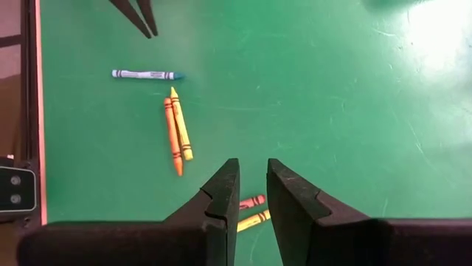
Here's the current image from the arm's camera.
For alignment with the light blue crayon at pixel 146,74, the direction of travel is left.
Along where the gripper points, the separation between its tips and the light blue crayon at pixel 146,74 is 8.2 inches.
